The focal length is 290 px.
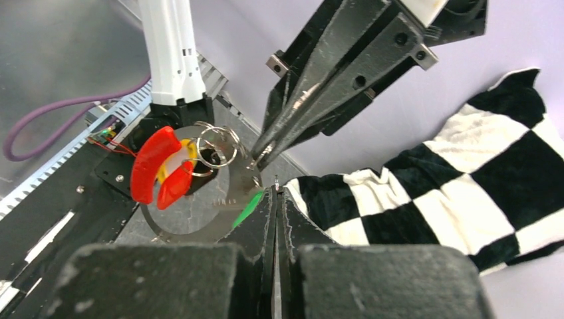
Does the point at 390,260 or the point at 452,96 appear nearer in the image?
the point at 390,260

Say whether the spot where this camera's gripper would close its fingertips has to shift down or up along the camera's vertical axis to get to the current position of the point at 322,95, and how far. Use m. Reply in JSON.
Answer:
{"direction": "up", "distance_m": 0.056}

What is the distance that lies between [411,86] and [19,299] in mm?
748

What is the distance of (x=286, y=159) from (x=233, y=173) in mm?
602

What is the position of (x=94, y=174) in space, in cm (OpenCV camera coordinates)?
(-27.0, 2.0, 41.4)

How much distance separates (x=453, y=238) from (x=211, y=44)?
685 mm

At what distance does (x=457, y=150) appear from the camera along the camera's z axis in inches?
24.70

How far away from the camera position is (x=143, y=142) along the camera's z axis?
44.4 cm

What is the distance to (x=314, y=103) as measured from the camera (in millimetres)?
173

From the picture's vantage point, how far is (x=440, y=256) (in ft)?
0.109

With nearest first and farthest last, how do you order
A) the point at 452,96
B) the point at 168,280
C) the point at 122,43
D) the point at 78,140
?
the point at 168,280 → the point at 78,140 → the point at 122,43 → the point at 452,96

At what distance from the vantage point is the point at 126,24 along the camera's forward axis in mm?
580

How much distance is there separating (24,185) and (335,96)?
0.402 meters

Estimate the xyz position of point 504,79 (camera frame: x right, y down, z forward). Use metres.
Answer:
(0.460, -0.167, 0.586)

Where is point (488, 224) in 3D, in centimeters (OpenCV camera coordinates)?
(42.1, 13.1, 57.7)

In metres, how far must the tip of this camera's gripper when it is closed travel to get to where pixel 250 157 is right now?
0.035

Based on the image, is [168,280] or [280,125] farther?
[280,125]

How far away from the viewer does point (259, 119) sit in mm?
789

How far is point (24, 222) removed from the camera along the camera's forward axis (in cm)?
33.9

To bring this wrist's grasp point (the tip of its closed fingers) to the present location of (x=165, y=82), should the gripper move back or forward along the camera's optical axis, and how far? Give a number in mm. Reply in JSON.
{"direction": "forward", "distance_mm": 230}

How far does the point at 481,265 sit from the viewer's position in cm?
61.0

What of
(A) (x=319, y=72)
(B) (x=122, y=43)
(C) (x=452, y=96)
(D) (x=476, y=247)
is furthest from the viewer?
(C) (x=452, y=96)

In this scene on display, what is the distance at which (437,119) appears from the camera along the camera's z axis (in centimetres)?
69.1

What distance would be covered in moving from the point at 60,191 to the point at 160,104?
174mm

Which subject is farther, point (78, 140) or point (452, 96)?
point (452, 96)

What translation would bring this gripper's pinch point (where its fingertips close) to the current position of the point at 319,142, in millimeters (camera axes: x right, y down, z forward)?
(112, -68, 665)

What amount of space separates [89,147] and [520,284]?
0.897 meters
